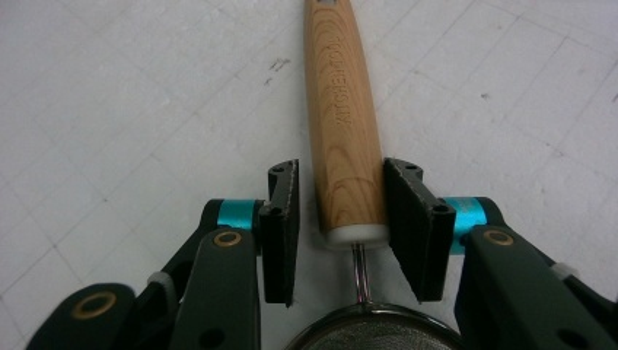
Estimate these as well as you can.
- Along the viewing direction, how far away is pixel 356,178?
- 9.0 cm
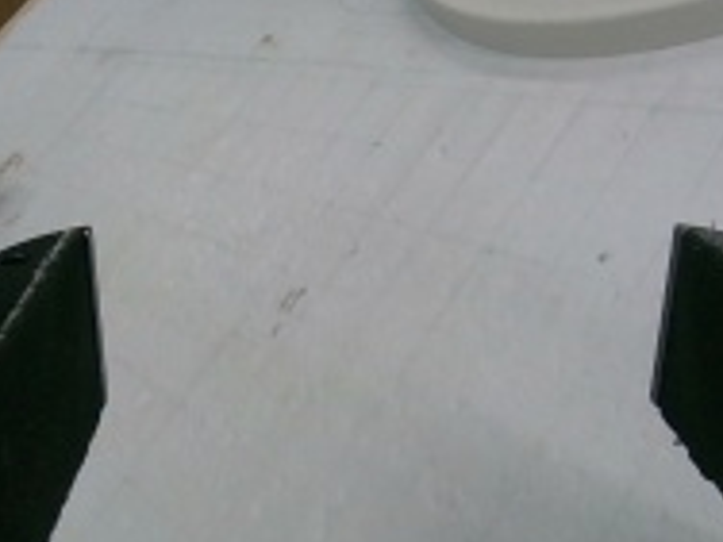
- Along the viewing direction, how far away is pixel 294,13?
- 33.1 cm
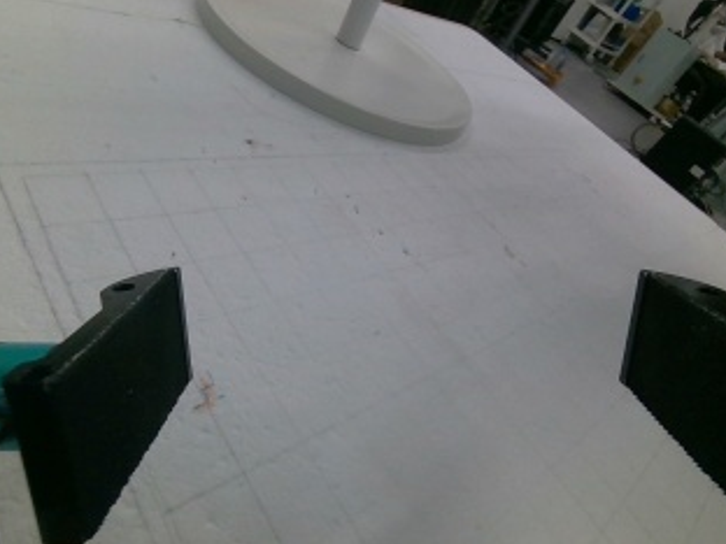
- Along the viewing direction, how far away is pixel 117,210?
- 17.2 cm
